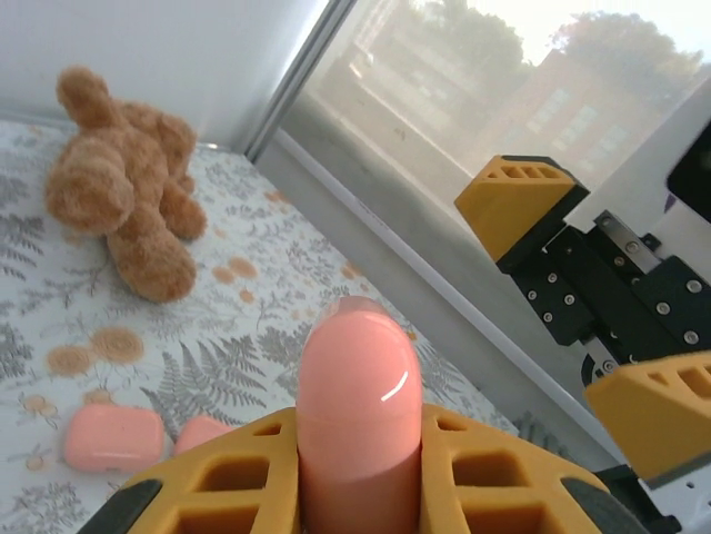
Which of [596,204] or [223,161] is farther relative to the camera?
[223,161]

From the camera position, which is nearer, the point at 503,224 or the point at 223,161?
the point at 503,224

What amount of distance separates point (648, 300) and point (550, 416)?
2.191 ft

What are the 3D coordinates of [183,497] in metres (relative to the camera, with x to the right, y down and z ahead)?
(-0.023, 0.032, 0.061)

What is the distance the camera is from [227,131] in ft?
2.858

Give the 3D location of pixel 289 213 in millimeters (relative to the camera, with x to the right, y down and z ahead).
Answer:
(-110, -97, 787)

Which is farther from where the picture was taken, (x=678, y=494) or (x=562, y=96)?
(x=562, y=96)

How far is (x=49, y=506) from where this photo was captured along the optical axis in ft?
0.832

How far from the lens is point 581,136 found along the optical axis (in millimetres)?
703

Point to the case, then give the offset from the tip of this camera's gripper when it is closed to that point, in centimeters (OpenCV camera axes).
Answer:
(358, 406), offset (-0.1, -1.4, -2.7)

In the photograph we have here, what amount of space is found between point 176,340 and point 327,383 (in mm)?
377

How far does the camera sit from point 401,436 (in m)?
0.069

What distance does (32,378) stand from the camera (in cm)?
30.2

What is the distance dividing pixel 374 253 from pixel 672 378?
2.471 feet

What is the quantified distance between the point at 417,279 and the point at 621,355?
642 mm

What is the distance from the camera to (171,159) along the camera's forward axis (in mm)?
527

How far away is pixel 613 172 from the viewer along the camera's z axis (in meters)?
0.692

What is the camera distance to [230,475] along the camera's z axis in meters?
0.069
